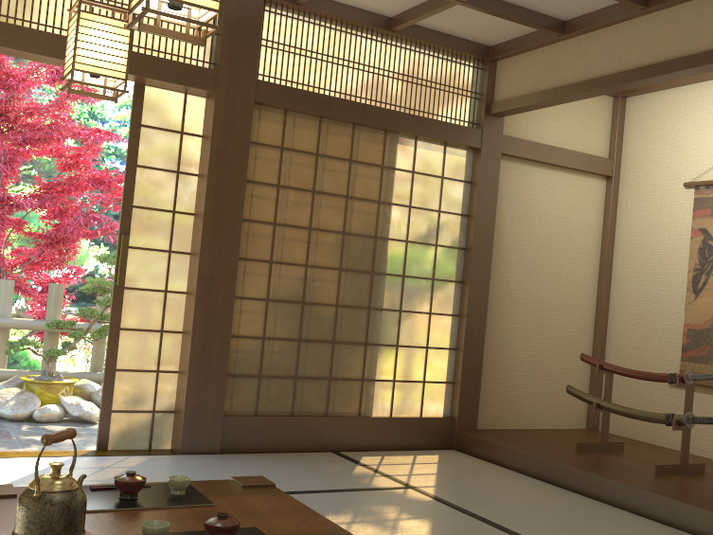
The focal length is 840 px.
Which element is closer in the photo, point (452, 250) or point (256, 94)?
point (256, 94)

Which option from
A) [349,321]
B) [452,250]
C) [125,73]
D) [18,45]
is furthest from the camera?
[452,250]

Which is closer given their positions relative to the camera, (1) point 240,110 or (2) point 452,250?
(1) point 240,110

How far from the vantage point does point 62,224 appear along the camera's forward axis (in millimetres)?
8445

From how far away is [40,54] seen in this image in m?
4.75

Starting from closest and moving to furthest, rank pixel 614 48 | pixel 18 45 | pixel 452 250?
pixel 18 45, pixel 614 48, pixel 452 250

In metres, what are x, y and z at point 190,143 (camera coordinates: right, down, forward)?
(-1.04, -0.78, 5.36)

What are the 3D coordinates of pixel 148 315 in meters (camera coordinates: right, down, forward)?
(-1.28, 0.30, 5.26)

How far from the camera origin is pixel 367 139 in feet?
19.2

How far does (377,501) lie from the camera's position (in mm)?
4367

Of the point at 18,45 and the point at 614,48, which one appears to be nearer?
the point at 18,45

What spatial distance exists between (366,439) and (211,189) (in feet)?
6.63

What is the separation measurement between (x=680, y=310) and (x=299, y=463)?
3090mm

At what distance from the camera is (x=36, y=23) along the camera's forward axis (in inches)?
190

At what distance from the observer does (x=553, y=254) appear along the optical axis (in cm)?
664

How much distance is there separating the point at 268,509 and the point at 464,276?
12.2ft

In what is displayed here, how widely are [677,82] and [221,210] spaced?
3.63 m

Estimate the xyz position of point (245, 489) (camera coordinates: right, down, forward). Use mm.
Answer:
(-392, 787, 3005)

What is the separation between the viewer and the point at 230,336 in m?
5.29

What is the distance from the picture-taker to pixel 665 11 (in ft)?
15.9

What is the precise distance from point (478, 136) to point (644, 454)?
8.41ft

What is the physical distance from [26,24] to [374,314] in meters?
2.82

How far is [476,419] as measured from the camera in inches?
245
